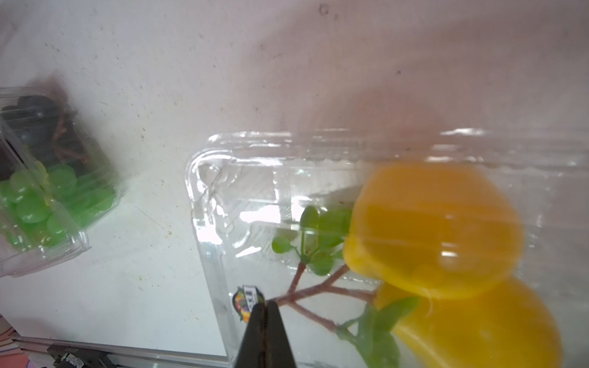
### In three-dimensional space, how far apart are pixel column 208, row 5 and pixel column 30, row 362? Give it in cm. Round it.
91

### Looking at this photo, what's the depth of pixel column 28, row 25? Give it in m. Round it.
0.16

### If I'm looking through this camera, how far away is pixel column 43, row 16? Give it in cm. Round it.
15

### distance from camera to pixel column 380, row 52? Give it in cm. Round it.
12

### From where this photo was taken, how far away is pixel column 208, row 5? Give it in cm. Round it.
13

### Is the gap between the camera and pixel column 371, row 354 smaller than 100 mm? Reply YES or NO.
NO

